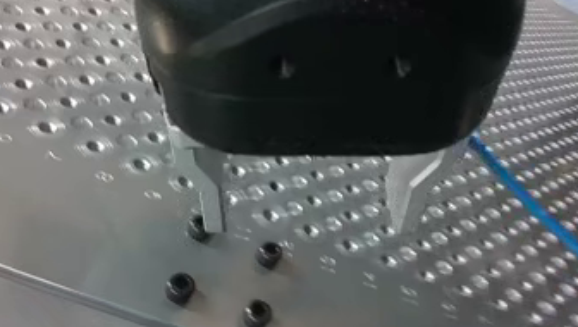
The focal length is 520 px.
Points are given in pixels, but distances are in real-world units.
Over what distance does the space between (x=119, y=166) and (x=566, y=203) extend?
292 millimetres

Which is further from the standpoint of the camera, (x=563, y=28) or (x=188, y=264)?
(x=563, y=28)

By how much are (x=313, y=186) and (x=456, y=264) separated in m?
0.081

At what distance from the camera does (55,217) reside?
0.185 meters

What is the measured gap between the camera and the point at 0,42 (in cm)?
24.1

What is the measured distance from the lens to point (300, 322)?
0.196m

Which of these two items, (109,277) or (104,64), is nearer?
(109,277)

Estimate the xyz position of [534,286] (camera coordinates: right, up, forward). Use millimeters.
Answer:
(127, -64, 273)

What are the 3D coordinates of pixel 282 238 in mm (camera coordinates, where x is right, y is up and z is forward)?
(-3, -32, 224)

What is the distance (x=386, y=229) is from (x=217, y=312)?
10.6cm

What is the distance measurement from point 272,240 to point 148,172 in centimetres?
6.0

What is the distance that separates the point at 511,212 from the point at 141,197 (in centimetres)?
22.2

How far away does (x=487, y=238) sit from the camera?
0.288 meters

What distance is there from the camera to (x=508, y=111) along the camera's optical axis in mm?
427

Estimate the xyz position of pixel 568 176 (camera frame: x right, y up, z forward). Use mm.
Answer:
(202, -10, 386)

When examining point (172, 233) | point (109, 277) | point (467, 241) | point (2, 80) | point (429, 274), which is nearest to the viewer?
point (109, 277)

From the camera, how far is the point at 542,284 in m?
0.278

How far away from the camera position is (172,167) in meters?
0.227

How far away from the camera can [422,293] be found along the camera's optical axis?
0.772ft

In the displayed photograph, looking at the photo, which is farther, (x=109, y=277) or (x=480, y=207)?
(x=480, y=207)

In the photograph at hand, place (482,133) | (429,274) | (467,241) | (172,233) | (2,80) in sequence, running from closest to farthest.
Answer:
(172,233)
(2,80)
(429,274)
(467,241)
(482,133)

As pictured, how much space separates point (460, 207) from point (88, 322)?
0.212 meters

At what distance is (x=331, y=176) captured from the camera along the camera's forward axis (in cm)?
27.1
